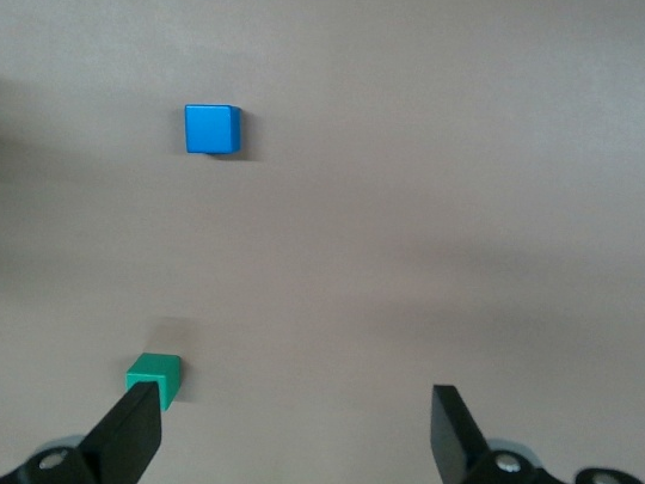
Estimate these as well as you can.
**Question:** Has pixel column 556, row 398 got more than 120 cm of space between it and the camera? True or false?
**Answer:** False.

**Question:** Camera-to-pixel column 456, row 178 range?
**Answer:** About 53.8 cm.

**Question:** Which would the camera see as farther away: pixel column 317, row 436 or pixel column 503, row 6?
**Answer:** Probably pixel column 317, row 436.

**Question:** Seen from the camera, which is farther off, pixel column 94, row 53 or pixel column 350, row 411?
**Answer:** Pixel column 350, row 411 is the farther one.

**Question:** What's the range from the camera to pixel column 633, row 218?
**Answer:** 54.6 cm from the camera.

